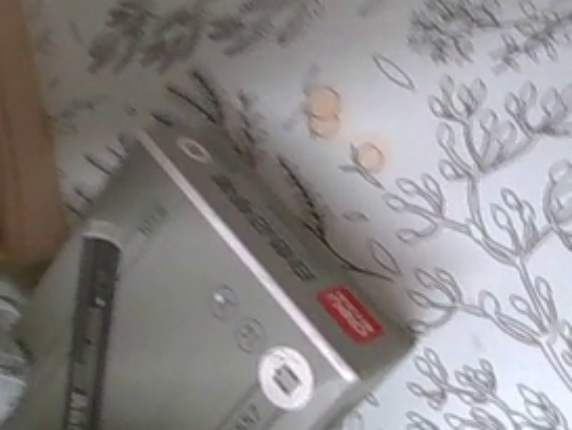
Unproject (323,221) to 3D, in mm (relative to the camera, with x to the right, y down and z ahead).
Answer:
(10, 1, 222)

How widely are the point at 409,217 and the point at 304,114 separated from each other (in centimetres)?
4.1

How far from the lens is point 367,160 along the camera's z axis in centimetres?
21.3

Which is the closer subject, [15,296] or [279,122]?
[279,122]

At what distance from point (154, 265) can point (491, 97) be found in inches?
3.67

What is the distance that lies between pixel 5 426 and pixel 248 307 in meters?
0.10

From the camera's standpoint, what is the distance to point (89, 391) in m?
0.22

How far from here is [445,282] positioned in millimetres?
204

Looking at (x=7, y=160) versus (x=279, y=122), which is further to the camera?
(x=7, y=160)

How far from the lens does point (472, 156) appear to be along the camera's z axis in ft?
0.65

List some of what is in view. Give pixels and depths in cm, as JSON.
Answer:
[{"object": "grey marker box", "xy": [208, 372], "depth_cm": 20.2}]

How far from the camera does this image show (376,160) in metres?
0.21

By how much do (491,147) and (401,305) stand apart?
0.05 m

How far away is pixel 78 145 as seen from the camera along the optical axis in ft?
0.88

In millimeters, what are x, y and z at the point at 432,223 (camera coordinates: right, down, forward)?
(37, 2, 205)

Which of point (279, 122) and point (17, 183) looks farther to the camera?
point (17, 183)

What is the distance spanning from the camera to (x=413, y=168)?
0.678ft

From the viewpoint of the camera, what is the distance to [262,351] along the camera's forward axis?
193 millimetres
